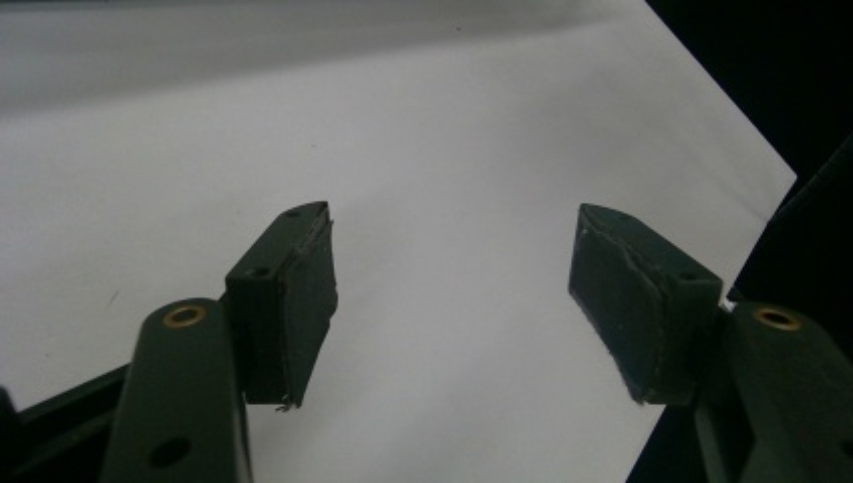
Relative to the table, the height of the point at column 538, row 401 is 0 cm.
